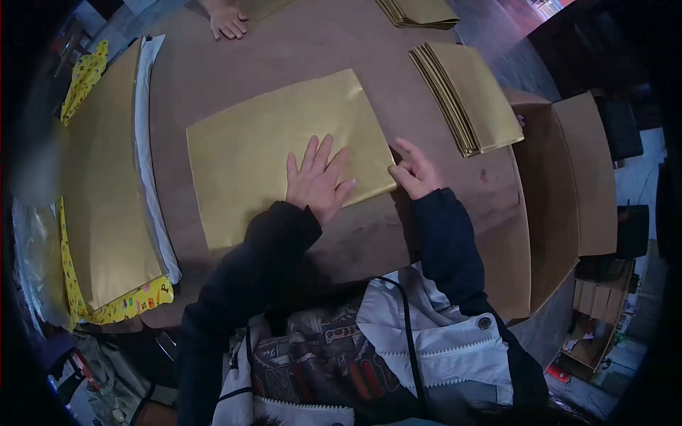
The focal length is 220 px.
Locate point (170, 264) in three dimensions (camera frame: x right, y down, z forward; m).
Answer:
(-0.314, 0.094, 0.304)

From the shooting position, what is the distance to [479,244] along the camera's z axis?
1.666ft

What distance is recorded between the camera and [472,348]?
14.3cm

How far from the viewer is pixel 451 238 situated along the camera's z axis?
0.952 feet

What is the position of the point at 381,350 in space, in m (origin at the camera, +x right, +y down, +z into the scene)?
(0.038, 0.126, 0.170)

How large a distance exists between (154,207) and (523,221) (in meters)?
0.821

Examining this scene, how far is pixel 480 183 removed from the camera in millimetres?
387

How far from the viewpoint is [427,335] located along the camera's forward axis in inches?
7.07

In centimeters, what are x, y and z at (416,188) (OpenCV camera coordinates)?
(11.2, -3.7, 30.9)

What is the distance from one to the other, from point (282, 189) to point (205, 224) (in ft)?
0.520

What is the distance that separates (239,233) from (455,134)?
44.5 centimetres

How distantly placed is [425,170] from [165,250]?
0.468 meters

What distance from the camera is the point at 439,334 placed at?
17.5 cm

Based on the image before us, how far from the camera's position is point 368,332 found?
0.627ft

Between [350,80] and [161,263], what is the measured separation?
479 millimetres

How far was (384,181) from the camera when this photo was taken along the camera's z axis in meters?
0.353

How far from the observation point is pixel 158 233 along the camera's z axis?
298 millimetres
